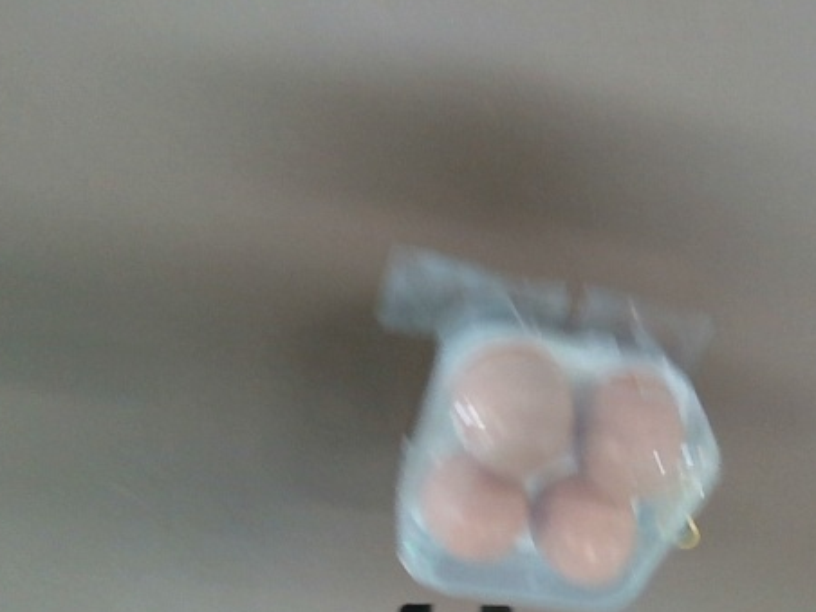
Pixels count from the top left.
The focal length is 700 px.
So how far away from us is the egg @ (511, 403) in this picture?
A: 24.3cm
B: 13.5cm
A
Quick check: width of the egg @ (511, 403)?
A: 0.6cm
B: 1.1cm
C: 2.2cm
D: 4.4cm
D
